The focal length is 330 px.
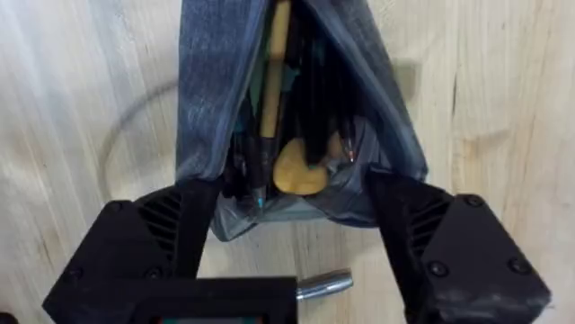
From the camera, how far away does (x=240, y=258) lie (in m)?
0.279

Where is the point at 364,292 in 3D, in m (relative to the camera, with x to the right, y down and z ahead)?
(0.066, 0.122, 0.297)

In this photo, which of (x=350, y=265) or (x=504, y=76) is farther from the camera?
(x=350, y=265)

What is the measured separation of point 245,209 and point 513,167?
22.0cm

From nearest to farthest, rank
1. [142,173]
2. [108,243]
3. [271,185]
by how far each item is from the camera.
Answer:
[108,243] → [271,185] → [142,173]

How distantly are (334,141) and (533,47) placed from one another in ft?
0.546

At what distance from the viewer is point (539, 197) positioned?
0.280m

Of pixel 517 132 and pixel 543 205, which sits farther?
pixel 543 205

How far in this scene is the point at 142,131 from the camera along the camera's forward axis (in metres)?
0.244

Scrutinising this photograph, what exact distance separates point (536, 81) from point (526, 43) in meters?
0.031

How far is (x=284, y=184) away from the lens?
0.759ft

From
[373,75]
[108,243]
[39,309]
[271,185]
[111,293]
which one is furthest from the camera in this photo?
[39,309]

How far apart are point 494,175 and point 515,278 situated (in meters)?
0.193

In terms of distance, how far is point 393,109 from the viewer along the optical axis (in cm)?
18.1

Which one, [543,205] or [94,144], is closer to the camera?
[94,144]

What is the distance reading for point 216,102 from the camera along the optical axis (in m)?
0.186

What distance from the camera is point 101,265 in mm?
112

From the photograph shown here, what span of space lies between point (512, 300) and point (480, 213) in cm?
4.3

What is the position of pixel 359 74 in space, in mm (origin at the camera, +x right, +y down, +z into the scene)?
(37, -45, 179)

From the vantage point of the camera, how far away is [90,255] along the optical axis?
0.117 meters

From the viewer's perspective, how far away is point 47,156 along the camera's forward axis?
0.245 m

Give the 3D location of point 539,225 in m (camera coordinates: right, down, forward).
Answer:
(0.218, 0.060, 0.288)

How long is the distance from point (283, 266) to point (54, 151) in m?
0.200
